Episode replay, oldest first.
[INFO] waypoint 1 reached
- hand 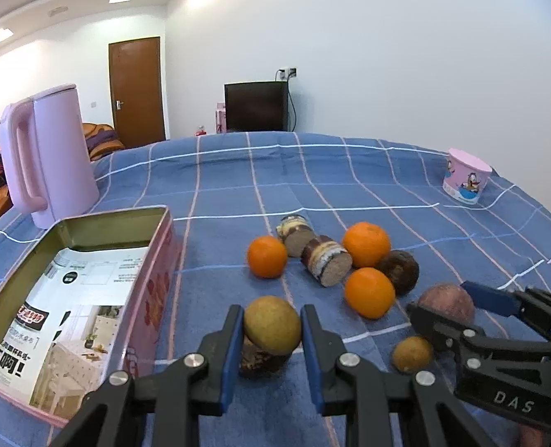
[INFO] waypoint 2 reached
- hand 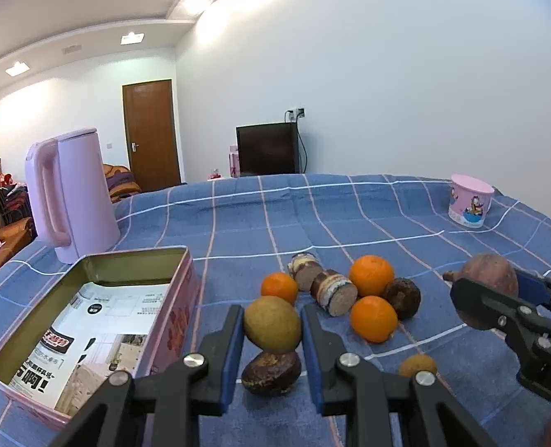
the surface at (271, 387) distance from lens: 4.9 inches
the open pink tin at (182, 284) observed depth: 7.9 inches
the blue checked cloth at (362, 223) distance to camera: 16.3 inches
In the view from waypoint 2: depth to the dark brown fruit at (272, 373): 5.1 inches
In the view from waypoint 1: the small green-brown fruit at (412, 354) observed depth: 4.8 inches
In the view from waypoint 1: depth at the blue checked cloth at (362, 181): 16.5 inches
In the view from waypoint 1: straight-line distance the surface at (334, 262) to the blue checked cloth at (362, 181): 10.7 inches
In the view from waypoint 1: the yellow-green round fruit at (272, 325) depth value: 3.9 inches
